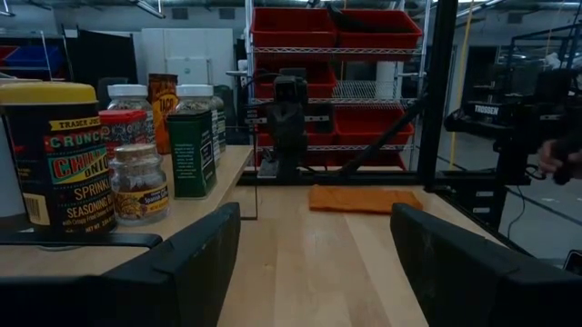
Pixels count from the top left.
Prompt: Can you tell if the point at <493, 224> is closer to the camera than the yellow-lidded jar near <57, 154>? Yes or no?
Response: No

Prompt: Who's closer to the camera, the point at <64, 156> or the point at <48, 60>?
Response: The point at <64, 156>

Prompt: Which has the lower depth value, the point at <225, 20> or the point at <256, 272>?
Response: The point at <256, 272>

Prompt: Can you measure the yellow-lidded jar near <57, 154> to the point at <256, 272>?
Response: 29.4 centimetres

